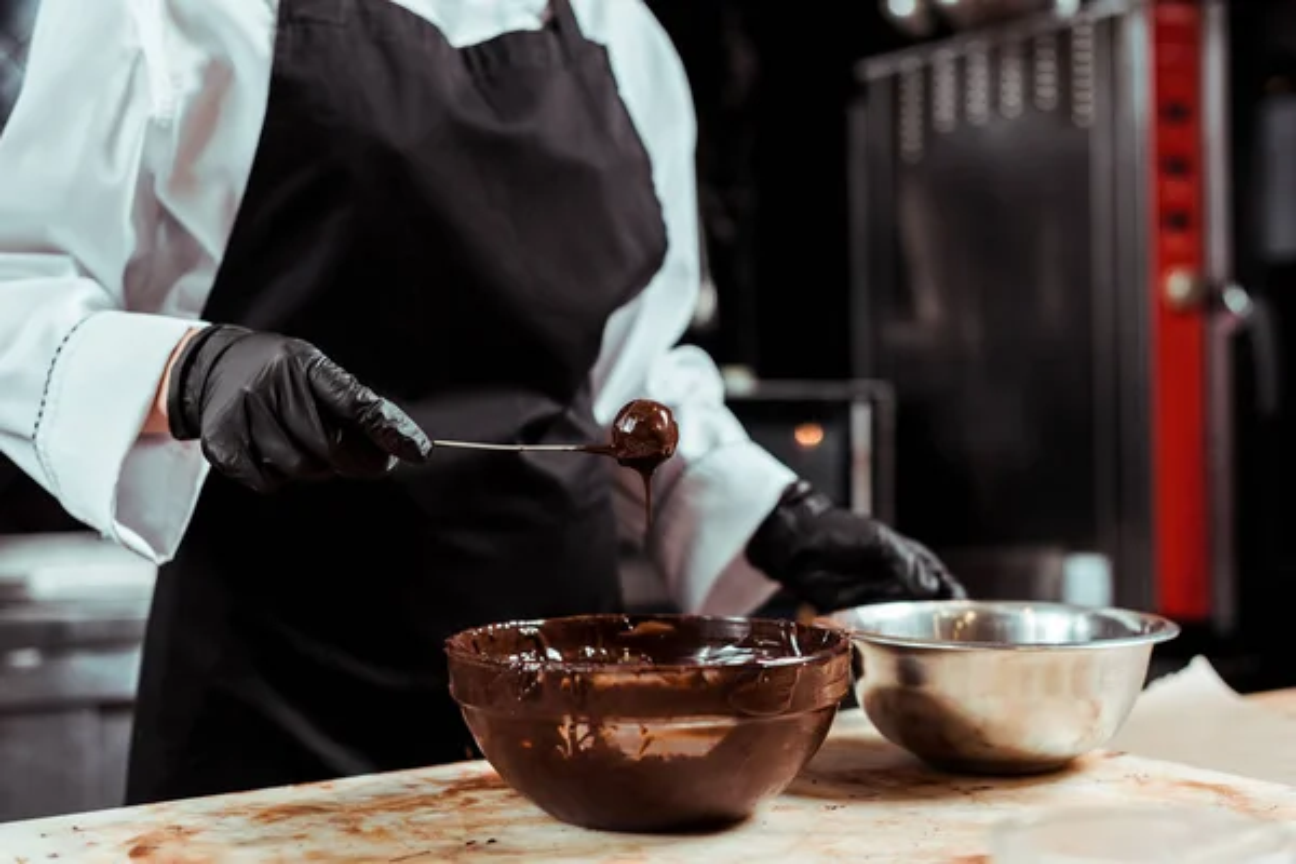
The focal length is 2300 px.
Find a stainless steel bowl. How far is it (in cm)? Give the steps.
Position in the image: (1001, 679)
Opposite edges: (854, 679), (1143, 679)
Apparent span = 1143 - 854 = 289 px
Real span: about 16.4 cm
Depth = focal length * real span / apparent span = 2300 * 16.4 / 289 = 130.5 cm
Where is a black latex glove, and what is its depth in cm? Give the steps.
Position in the image: (284, 411)
Opposite edges: (171, 379), (426, 454)
Apparent span = sqrt((426 - 171)^2 + (454 - 379)^2) = 266 px
Real span: about 15.1 cm
Depth = focal length * real span / apparent span = 2300 * 15.1 / 266 = 130.6 cm
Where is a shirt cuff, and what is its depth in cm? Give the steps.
Position in the image: (113, 437)
Opposite edges: (98, 314), (139, 554)
Apparent span = sqrt((139 - 98)^2 + (554 - 314)^2) = 243 px
Real span: about 14.7 cm
Depth = focal length * real span / apparent span = 2300 * 14.7 / 243 = 139.1 cm
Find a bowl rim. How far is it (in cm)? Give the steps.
Position in the image: (644, 668)
Opposite edges: (446, 646), (847, 646)
Apparent span = 847 - 446 = 401 px
Real span: about 21.3 cm
Depth = focal length * real span / apparent span = 2300 * 21.3 / 401 = 122.2 cm
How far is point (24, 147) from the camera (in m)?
1.448
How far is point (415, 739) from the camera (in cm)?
157.7
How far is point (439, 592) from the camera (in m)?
1.568
